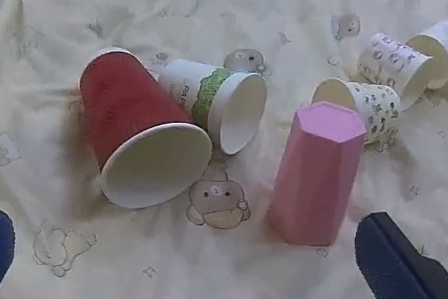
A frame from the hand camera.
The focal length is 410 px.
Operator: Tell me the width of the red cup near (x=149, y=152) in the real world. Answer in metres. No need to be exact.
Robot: 0.07 m
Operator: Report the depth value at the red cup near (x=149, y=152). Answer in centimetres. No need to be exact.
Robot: Around 28 cm.
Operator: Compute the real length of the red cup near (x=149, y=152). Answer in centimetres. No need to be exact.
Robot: 13 cm or so.
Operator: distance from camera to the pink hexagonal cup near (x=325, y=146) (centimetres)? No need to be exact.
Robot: 25 cm, roughly.
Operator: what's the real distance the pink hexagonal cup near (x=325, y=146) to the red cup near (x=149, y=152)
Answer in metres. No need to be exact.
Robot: Estimated: 0.12 m.
